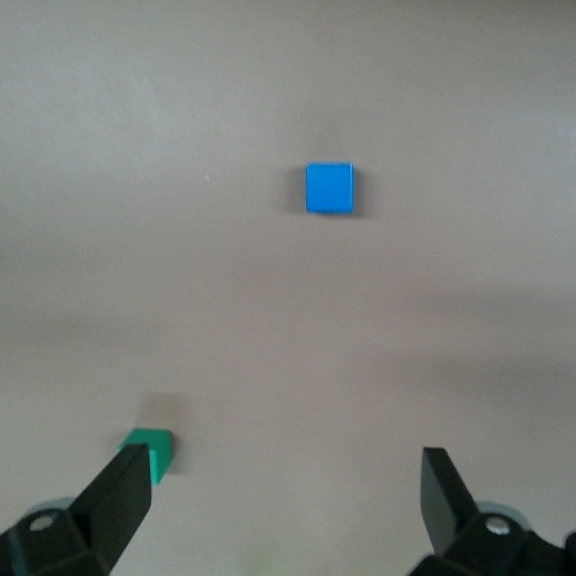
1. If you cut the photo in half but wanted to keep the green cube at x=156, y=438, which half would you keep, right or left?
Left
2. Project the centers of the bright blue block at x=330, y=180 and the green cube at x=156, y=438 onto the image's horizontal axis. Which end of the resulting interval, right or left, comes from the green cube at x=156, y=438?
Left
